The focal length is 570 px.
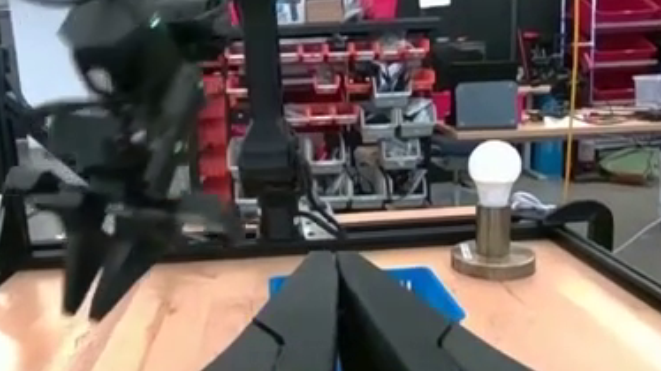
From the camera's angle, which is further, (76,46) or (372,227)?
(372,227)

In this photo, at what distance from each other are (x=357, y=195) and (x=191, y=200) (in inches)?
80.32

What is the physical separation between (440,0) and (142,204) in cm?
401.7

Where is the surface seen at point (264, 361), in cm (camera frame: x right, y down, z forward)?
(-0.8, 1.9, 6.3)

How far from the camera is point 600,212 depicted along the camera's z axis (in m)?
0.799

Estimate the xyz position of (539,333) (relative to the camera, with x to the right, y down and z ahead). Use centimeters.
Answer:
(18.9, 13.4, 54.2)

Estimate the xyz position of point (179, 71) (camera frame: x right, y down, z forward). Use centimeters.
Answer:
(-11.7, -8.8, 43.2)

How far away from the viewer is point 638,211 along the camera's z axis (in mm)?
3470

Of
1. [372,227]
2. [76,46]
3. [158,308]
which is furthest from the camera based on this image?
[372,227]

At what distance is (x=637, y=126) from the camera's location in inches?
92.33

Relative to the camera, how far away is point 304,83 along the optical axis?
2300 mm

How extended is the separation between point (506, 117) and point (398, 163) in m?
0.450

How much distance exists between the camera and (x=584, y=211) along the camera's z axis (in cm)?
79.6

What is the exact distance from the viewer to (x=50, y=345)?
0.531m

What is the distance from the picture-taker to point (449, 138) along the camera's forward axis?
2250mm

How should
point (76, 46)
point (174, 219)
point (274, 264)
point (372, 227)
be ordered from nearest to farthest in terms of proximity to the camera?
point (76, 46)
point (174, 219)
point (274, 264)
point (372, 227)

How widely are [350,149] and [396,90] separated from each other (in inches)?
11.74

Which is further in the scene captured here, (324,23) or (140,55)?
(324,23)

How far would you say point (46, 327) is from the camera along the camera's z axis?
56.8cm

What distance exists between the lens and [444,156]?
7.934ft

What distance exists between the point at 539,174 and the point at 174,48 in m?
3.597

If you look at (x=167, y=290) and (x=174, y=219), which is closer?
(x=174, y=219)

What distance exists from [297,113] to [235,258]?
1.634m
